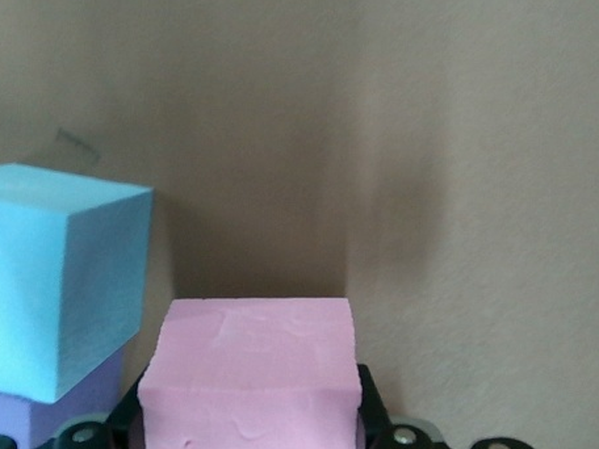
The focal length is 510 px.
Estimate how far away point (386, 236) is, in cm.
18.6
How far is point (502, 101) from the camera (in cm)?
17.2
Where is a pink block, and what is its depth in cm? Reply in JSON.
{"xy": [251, 386], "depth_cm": 12.8}
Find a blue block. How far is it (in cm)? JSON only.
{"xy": [12, 264], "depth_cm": 13.9}
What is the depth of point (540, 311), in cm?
18.1
